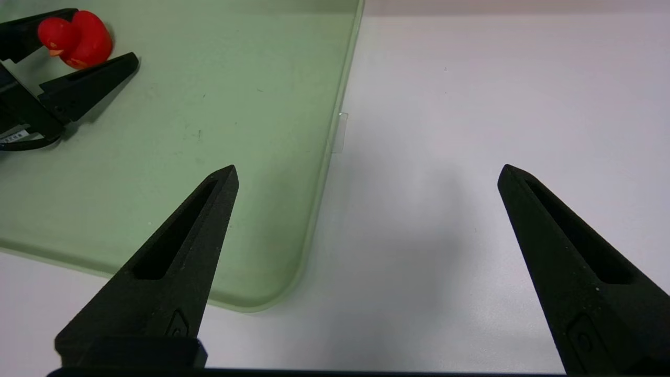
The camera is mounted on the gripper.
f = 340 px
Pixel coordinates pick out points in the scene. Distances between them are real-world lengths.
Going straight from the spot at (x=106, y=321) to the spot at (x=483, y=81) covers 9.3 inches.
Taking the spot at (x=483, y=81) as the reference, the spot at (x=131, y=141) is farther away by 1.7 inches.
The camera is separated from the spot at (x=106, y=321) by 2.5 inches.
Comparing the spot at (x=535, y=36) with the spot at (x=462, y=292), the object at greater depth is the spot at (x=535, y=36).
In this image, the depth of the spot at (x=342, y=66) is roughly 9.8 inches.
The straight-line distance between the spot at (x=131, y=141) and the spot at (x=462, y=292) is 10.5 inches.
